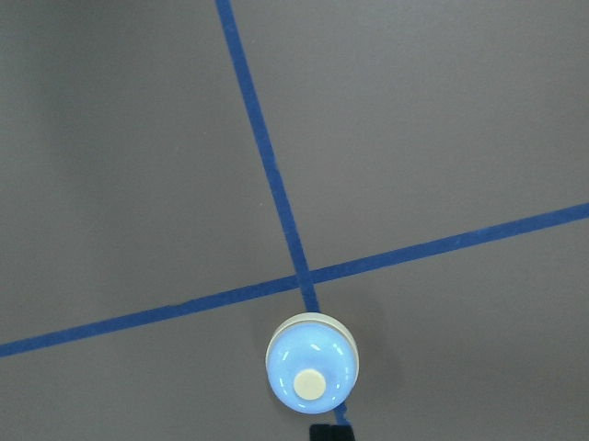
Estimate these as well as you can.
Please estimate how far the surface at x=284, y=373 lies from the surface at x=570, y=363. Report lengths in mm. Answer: 197 millimetres.
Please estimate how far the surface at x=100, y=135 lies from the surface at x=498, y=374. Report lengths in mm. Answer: 331 millimetres.
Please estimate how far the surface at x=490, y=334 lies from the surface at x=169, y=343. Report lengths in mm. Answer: 230 millimetres.
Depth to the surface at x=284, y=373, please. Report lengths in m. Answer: 0.27 metres.
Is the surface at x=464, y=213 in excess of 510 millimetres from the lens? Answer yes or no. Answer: No.
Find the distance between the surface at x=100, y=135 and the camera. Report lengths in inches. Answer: 12 inches.
